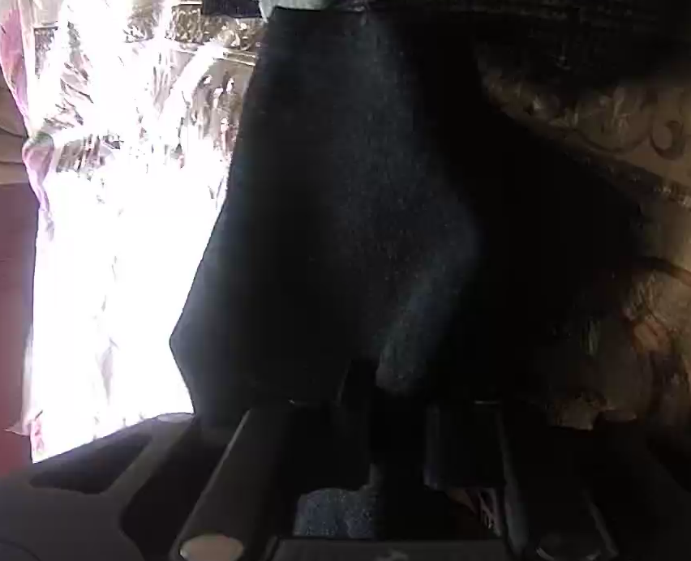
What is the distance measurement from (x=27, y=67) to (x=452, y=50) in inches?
27.08

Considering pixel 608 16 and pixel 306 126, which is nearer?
pixel 608 16

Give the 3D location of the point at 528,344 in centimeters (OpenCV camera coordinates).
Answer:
(3.9, 1.4, 12.5)

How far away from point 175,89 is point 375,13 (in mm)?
271

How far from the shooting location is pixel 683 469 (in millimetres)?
69

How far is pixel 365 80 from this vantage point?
111mm

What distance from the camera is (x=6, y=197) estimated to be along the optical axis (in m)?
1.862

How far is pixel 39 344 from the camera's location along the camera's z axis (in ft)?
3.544

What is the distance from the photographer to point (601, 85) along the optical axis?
0.112 meters

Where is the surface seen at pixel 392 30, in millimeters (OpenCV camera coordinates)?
(8, -46, 105)

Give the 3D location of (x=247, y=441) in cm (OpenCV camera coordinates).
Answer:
(-1.4, 2.3, 8.4)

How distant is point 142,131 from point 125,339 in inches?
7.47

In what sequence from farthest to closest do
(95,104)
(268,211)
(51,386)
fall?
(51,386) → (95,104) → (268,211)

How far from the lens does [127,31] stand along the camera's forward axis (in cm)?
42.0

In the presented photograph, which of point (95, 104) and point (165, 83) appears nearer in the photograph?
point (165, 83)

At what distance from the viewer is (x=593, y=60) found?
9.9 centimetres

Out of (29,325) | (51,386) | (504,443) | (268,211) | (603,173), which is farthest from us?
(29,325)

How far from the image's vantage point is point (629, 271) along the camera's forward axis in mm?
105

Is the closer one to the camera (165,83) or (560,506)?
(560,506)

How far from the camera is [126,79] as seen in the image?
480mm

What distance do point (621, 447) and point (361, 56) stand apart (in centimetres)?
8.3

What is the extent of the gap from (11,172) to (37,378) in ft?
3.406

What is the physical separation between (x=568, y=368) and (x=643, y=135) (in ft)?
0.163
